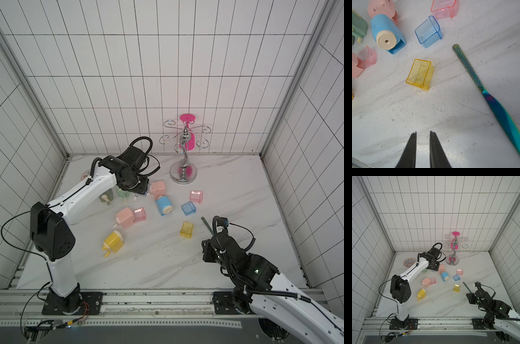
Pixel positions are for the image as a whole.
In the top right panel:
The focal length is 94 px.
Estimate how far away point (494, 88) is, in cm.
17.4
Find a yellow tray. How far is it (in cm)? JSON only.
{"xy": [420, 74], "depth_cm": 24.4}
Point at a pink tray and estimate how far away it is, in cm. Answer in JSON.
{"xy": [444, 8], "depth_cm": 24.9}
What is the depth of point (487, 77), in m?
0.18
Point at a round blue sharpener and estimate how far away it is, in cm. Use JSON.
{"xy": [382, 24], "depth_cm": 22.2}
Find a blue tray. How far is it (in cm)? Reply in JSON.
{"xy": [428, 32], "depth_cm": 26.0}
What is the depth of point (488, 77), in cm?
18.2
